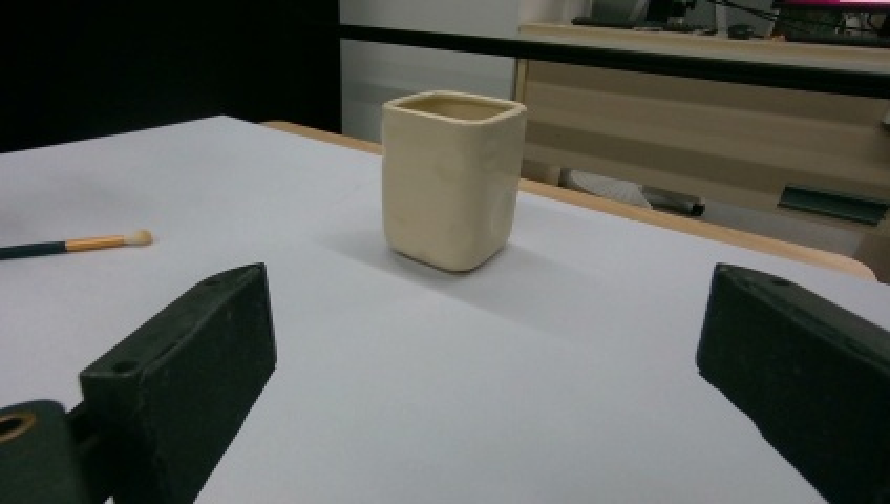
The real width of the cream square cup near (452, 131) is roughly 9.3 cm.
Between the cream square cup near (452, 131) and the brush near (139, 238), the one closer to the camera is the cream square cup.
